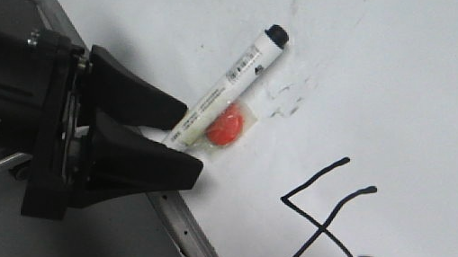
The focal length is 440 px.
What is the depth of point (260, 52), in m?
0.257
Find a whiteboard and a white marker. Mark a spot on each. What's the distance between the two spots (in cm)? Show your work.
Whiteboard: pixel (384, 81), depth ≈ 23.4 cm
White marker: pixel (266, 48), depth ≈ 25.5 cm
Gap in the image plane ≈ 6.4 cm
Depth gap = 25.5 − 23.4 = 2.1 cm
Total distance = √(gap in the image plane² + depth gap²) = √(6.4² + 2.1²) = 6.7 cm
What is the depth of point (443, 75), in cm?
21.7
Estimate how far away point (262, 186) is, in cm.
27.6
